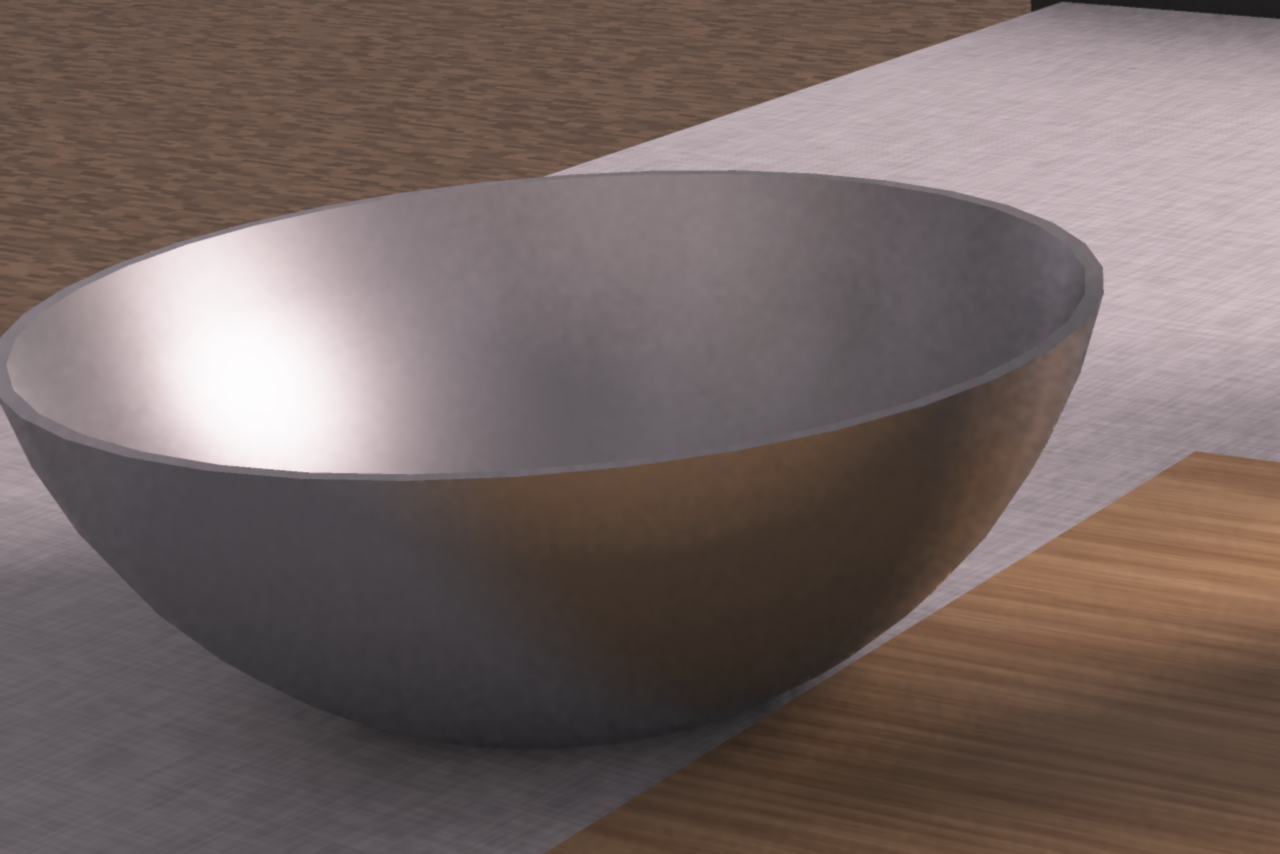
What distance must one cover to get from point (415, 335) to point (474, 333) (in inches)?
0.44

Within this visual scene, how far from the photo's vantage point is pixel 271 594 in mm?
555

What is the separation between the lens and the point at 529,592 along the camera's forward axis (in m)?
0.542

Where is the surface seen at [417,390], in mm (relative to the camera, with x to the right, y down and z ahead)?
(-42, -7, 692)

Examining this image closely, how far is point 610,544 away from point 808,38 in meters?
4.163

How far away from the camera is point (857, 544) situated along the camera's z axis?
55.6 centimetres

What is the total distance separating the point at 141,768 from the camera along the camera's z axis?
0.604m

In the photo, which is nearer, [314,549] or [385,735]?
[314,549]

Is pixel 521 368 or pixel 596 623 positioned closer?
pixel 596 623

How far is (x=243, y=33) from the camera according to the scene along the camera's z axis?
16.340ft

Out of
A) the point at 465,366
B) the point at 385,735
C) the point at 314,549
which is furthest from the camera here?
the point at 465,366

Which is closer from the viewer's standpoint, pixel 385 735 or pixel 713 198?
pixel 385 735

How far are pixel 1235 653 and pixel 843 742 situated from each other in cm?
7.2

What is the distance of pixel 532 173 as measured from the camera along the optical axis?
406.8 centimetres

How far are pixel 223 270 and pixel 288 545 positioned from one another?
0.144m

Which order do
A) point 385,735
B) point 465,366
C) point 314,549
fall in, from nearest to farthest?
point 314,549 → point 385,735 → point 465,366

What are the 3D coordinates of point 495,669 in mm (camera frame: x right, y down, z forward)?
(-22, 37, 557)

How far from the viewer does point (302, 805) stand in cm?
58.4

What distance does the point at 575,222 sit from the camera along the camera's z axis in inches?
27.66

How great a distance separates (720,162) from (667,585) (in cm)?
44.9

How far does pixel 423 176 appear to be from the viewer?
409.4cm

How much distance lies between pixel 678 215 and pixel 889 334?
5.1 centimetres

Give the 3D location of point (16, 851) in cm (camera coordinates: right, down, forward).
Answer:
(-9.7, 6.6, 57.5)
